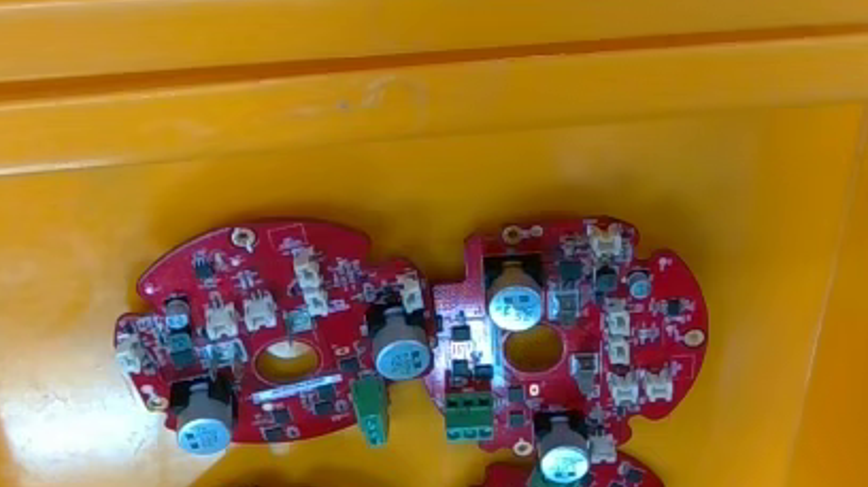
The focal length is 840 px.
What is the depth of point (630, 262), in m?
0.248
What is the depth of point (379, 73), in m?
0.158
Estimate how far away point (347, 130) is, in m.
0.163
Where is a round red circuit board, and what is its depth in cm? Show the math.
Pixel: (237, 307)
Edge pixels: (115, 328), (432, 333)
Apparent size = sqrt((432 - 115)^2 + (333 - 328)^2) = 317 px
Physical size ≈ 9.0 cm
Distance = focal length * physical size / apparent size = 840 * 9.0 / 317 = 23.8 cm
